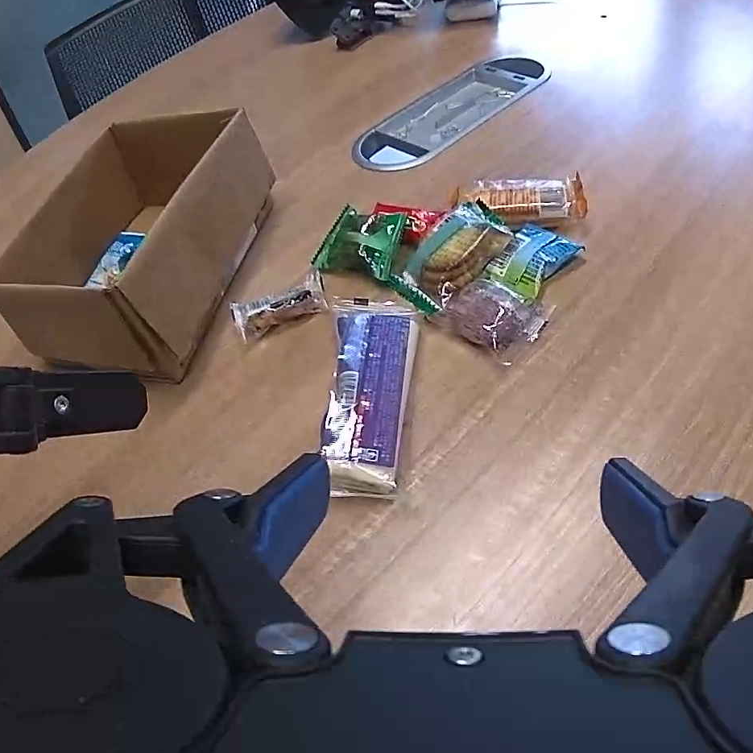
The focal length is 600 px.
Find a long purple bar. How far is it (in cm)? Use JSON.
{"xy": [370, 390], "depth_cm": 33.4}
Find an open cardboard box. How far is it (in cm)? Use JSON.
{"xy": [69, 305], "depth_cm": 32.8}
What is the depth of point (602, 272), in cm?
41.0
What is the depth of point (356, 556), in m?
0.296
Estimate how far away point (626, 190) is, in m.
0.465
